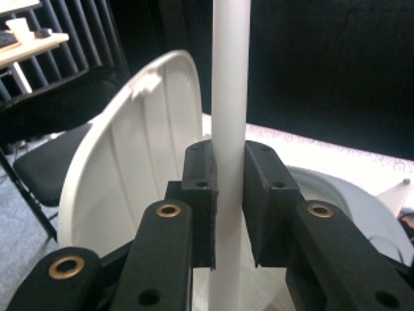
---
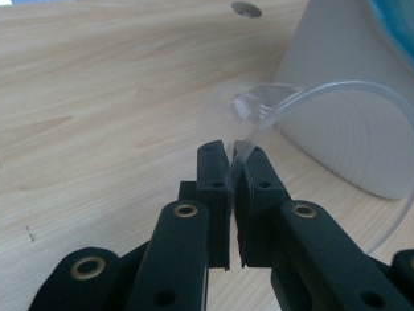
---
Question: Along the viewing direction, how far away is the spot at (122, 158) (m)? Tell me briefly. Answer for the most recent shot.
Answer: The camera is 0.230 metres from the spot at (122, 158).

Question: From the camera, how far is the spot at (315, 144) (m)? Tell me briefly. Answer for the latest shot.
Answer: Somewhere near 0.268 metres.

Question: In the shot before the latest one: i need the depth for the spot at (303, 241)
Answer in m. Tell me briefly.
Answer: Estimated at 0.067 metres.

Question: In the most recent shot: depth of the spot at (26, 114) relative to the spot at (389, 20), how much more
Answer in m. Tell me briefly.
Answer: 0.060 metres farther.

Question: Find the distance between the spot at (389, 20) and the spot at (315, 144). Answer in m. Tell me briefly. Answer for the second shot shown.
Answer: Around 0.118 metres, point to point.

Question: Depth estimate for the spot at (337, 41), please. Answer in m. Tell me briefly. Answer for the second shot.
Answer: Its depth is about 0.213 metres.

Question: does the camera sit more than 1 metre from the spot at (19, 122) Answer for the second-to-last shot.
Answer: Nope

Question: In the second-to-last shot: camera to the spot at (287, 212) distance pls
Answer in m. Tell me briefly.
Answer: It's roughly 0.078 metres from the lens.

